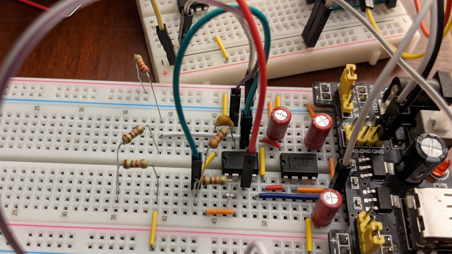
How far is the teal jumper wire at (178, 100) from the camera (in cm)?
10.8
